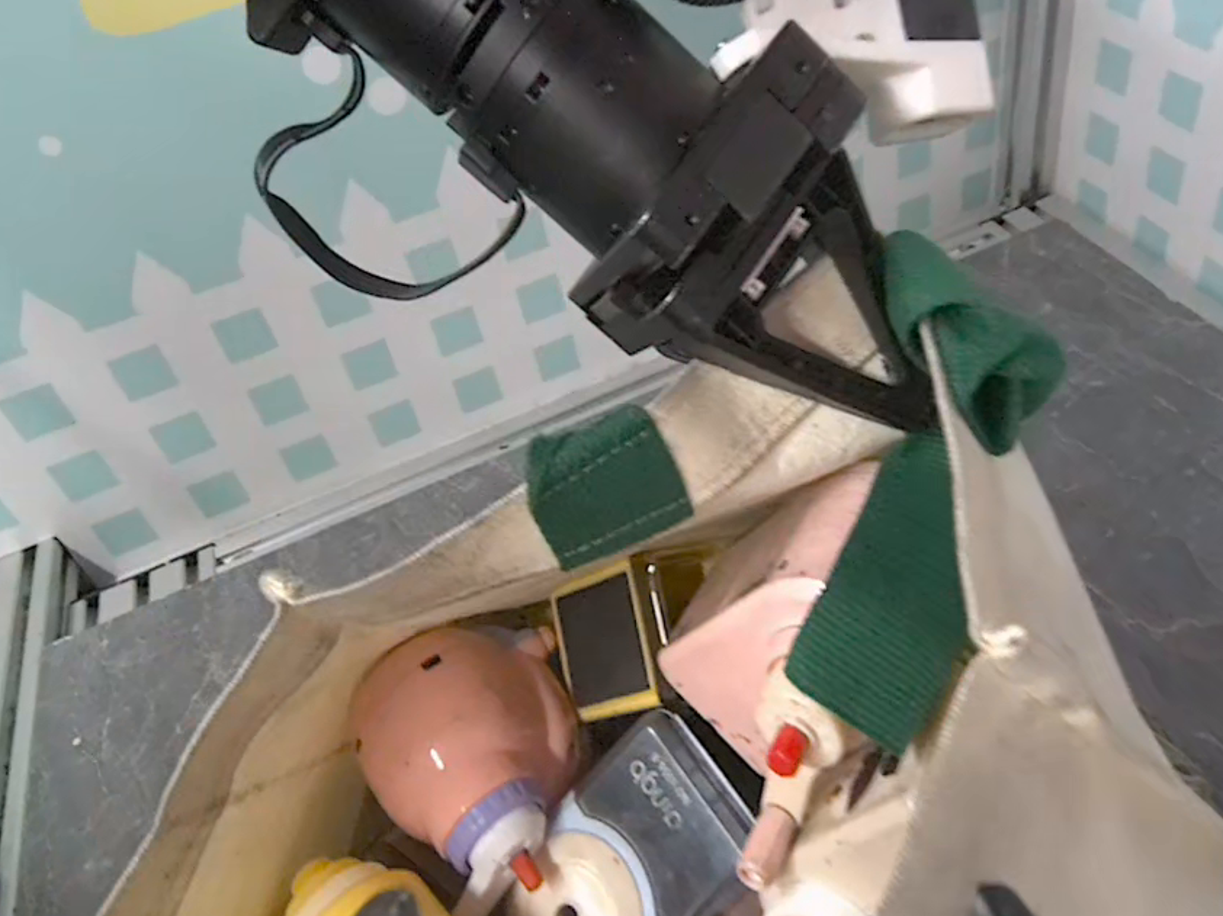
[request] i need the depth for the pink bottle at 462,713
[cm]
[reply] approx. 31.4 cm
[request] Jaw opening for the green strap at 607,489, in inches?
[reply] approx. 1.5 in
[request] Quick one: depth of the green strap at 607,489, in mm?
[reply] approx. 251 mm
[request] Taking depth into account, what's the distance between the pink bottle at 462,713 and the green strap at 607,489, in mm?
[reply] approx. 109 mm
